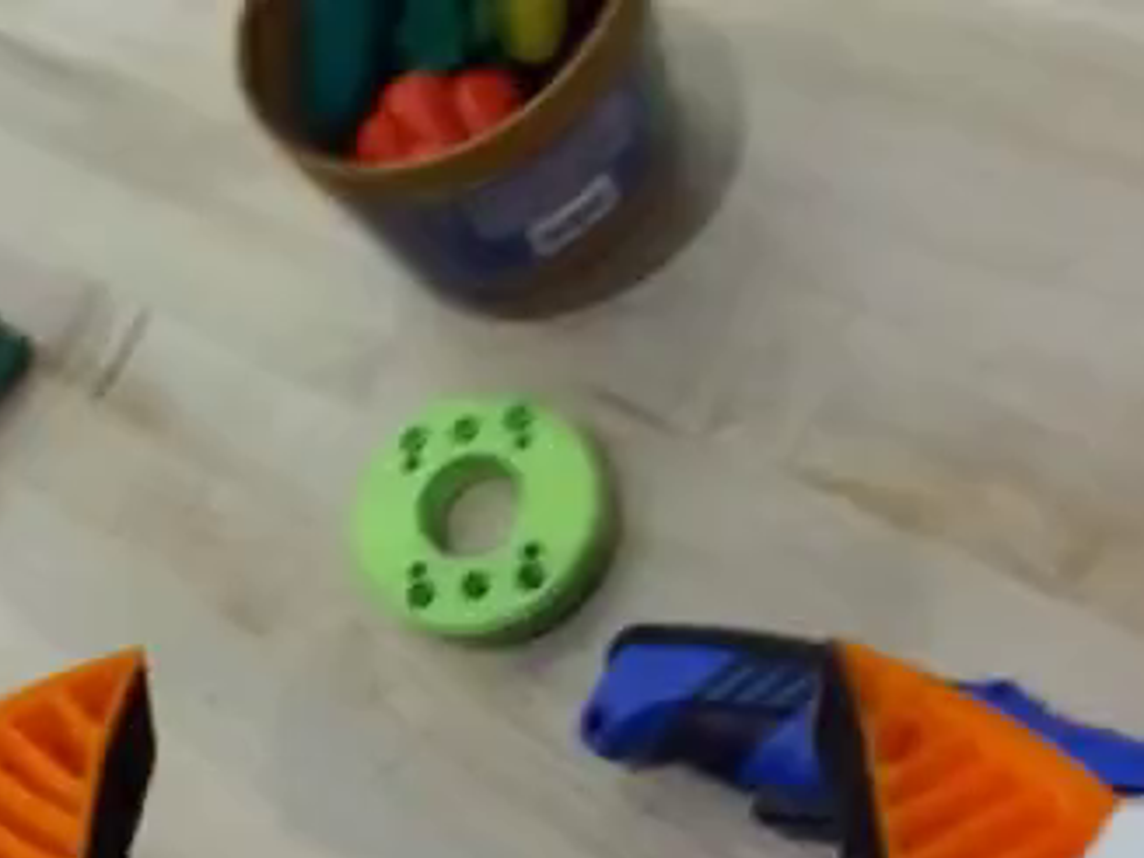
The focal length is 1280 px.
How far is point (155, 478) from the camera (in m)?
0.51
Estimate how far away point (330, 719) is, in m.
0.44
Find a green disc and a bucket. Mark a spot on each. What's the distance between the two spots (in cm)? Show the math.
Green disc: pixel (491, 597), depth ~ 41.2 cm
Bucket: pixel (516, 215), depth ~ 40.7 cm
Difference in the image plane ~ 12.2 cm
Depth difference = 41.2 - 40.7 = 0.5 cm
Total distance = sqrt(difference in the image plane**2 + depth difference**2) = sqrt(12.2**2 + 0.5**2) = 12.2 cm
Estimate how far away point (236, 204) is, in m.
0.54
